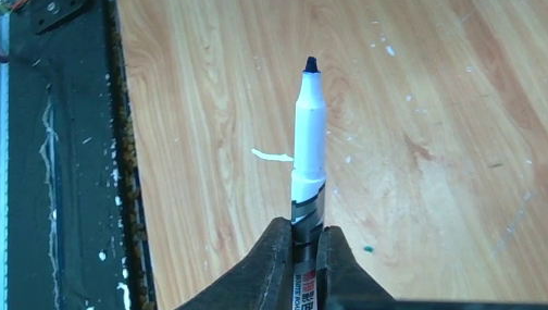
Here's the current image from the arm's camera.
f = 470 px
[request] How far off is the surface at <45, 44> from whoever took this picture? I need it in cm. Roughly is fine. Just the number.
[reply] 48
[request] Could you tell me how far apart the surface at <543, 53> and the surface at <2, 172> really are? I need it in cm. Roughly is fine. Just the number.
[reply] 45
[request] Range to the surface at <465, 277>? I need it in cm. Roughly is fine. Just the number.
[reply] 24
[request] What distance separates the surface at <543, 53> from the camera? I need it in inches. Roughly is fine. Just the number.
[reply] 10
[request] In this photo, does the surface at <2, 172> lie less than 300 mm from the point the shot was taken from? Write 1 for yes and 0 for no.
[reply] 0
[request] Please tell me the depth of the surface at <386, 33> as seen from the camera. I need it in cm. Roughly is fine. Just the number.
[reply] 31
